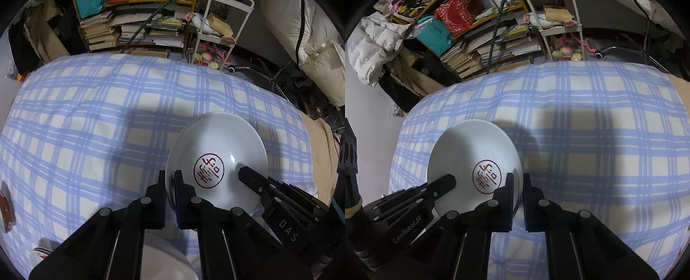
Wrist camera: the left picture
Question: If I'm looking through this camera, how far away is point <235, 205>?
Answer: 13.0 cm

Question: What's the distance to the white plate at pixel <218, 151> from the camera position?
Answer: 15.2 cm

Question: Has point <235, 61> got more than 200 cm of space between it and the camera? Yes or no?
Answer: no

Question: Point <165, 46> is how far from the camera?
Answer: 71.3 cm

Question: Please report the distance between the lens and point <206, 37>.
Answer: 46.9 cm

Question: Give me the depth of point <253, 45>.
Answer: 75.6 cm

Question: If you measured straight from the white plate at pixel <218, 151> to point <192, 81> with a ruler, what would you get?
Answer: 12.2 cm

